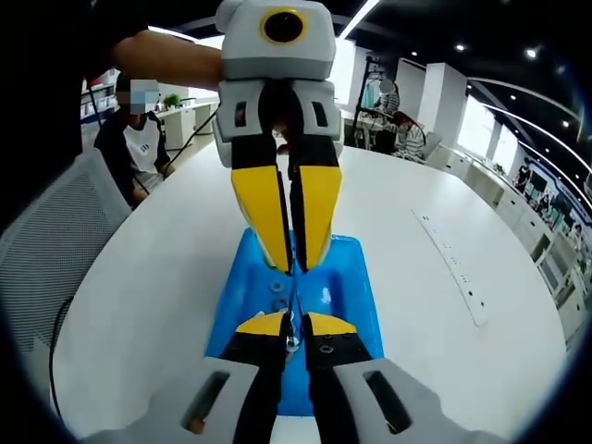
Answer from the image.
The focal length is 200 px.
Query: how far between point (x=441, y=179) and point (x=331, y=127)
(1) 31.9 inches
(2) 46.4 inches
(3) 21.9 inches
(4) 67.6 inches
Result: 1
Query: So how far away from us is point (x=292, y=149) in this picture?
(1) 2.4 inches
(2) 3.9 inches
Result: 2
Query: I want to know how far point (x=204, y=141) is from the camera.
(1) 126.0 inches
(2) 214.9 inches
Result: 1
